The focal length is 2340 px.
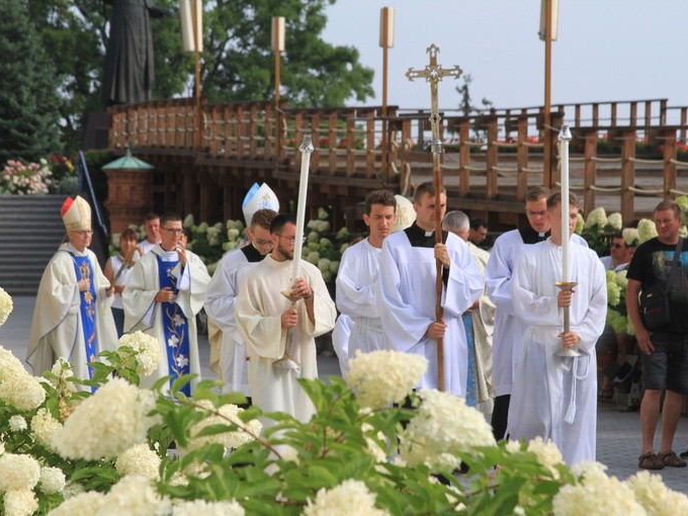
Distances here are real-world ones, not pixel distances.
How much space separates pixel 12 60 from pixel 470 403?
62095 mm

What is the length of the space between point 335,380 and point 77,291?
43.2 ft

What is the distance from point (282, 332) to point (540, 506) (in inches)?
318

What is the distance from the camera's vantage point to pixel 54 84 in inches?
3022

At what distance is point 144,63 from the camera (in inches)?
2625

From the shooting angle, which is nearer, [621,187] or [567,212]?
[567,212]

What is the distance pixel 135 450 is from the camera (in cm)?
678

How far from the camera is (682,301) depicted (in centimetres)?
1450

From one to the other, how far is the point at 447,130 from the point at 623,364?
13212 mm

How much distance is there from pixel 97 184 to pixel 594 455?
1736 inches

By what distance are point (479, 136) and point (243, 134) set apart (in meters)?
12.6

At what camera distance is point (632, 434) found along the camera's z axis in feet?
56.6

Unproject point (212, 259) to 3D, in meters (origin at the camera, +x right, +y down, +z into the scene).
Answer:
(-1.93, 0.02, 34.40)

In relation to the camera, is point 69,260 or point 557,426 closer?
point 557,426

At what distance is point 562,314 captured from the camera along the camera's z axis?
40.7ft

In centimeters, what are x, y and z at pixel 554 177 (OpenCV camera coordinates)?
(236, -90, 2619)

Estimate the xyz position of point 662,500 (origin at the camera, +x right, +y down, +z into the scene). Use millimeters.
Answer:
(558, 425, 4105)

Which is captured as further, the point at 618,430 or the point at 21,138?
the point at 21,138

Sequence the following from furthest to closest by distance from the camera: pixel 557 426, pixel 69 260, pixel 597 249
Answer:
pixel 597 249 > pixel 69 260 > pixel 557 426

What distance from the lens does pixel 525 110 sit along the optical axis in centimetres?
4122

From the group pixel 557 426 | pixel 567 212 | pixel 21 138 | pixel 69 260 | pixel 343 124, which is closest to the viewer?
pixel 567 212

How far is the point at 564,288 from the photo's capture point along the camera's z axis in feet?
37.5

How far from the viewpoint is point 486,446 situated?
4097 mm
